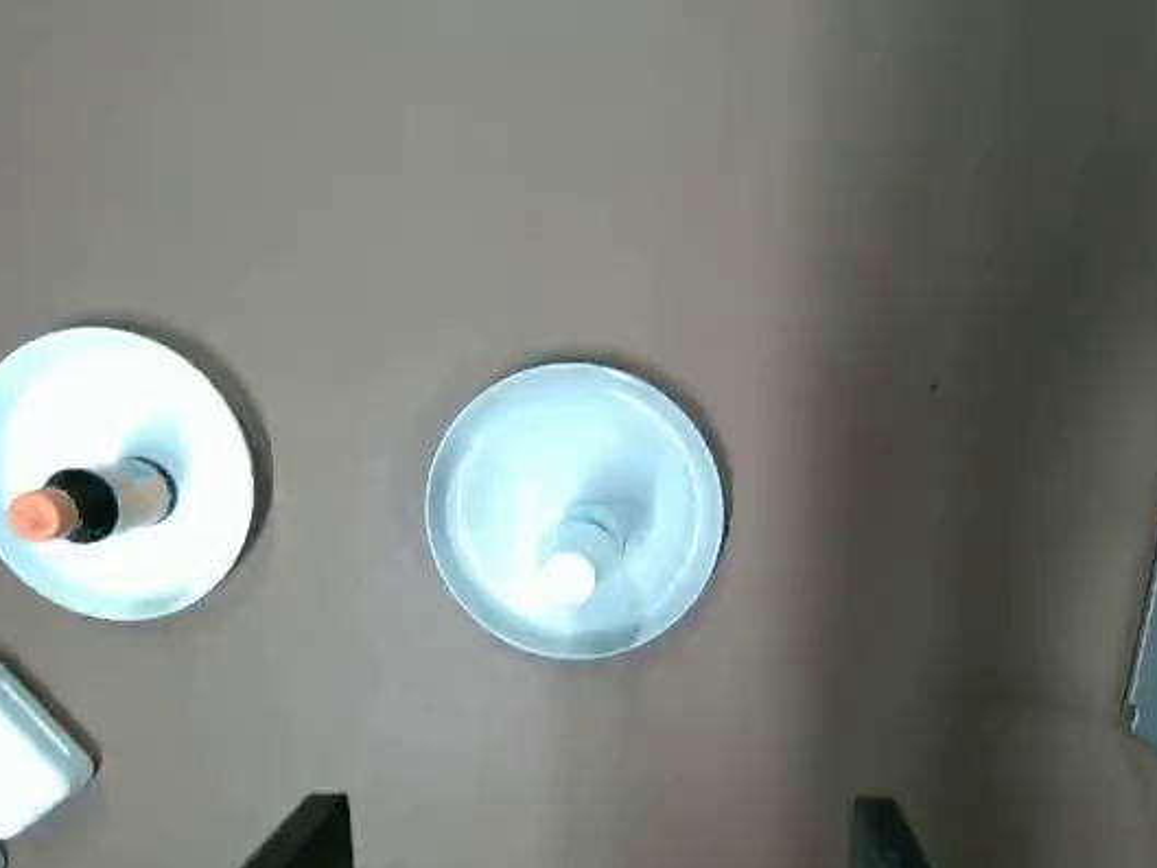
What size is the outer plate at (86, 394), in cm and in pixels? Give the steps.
Physical span ~ 18.5 cm
Edge pixels: (0, 365), (218, 583)
Span in the image = sqrt((218 - 0)**2 + (583 - 365)**2) = 308 px
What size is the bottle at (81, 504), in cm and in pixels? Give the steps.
Physical span ~ 9.4 cm
Edge pixels: (10, 518), (174, 488)
Span in the image = sqrt((174 - 10)**2 + (518 - 488)**2) = 167 px
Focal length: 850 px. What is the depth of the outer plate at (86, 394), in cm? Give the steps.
Distance from the camera = focal length * physical span / span in the image = 850 * 18.5 / 308 = 51.1 cm
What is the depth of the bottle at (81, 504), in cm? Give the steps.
Distance from the camera = focal length * physical span / span in the image = 850 * 9.4 / 167 = 47.8 cm
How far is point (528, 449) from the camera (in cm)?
53.1
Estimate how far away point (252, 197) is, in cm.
51.1
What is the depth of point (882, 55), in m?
0.486
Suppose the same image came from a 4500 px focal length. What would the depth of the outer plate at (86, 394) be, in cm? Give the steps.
Distance from the camera = focal length * physical span / span in the image = 4500 * 18.5 / 308 = 270.3 cm
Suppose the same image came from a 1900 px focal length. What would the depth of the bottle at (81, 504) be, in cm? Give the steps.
Distance from the camera = focal length * physical span / span in the image = 1900 * 9.4 / 167 = 106.9 cm
